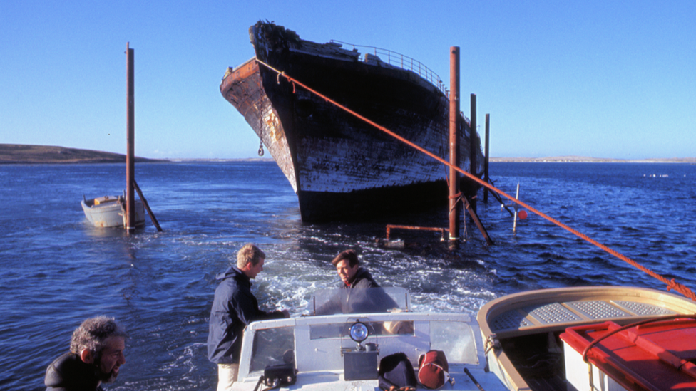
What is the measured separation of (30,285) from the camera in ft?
30.3

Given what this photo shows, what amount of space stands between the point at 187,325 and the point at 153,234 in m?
9.51

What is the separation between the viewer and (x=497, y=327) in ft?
14.7

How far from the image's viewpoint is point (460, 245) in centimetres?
1335

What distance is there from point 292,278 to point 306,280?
1.19 feet

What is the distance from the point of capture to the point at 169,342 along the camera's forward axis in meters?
6.05

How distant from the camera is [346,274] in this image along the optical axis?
3676mm

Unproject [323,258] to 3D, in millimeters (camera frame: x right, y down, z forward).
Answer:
(-665, 1716, 11328)

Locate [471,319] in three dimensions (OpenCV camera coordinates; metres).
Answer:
(0.86, 0.87, 2.94)

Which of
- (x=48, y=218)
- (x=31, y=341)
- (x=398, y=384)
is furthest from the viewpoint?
(x=48, y=218)

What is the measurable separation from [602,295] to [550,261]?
7202 mm

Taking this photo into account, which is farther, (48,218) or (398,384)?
(48,218)

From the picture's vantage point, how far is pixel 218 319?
3203mm

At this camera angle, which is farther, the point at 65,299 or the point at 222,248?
the point at 222,248

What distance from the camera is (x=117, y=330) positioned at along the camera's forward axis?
2.18 m

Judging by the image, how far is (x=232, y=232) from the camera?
16000 millimetres

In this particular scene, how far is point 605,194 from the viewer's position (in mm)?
36906

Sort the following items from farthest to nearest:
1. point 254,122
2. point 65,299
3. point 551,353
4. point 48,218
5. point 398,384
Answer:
point 48,218, point 254,122, point 65,299, point 551,353, point 398,384

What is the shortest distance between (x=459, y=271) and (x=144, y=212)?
12433mm

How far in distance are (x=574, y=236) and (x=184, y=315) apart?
14.7m

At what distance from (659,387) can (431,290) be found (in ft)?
19.2

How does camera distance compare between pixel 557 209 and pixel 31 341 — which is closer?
pixel 31 341

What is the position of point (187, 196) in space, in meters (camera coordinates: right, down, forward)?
(-12.79, 0.06, 33.47)
